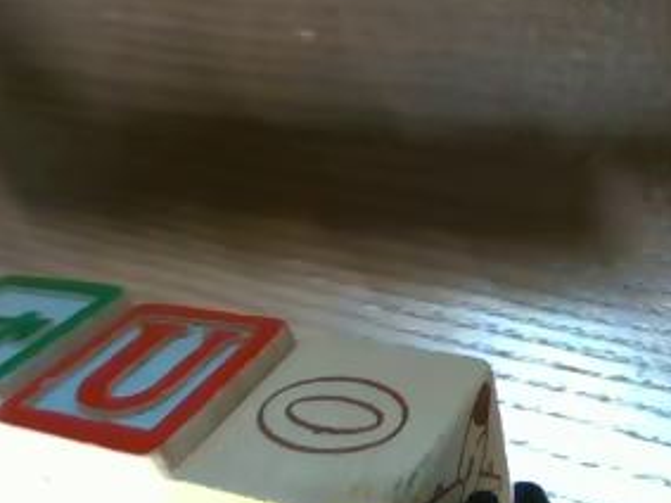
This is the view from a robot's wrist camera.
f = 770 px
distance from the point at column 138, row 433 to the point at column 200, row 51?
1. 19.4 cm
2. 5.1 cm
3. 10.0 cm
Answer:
3
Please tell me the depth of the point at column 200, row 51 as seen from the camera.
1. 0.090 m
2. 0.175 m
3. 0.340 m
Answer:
2
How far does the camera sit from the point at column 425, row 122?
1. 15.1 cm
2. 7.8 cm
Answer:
1
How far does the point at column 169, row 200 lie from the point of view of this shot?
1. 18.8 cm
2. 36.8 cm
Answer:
1
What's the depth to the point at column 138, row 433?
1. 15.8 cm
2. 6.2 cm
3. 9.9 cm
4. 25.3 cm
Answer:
3
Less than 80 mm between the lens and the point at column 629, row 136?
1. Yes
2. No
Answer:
2
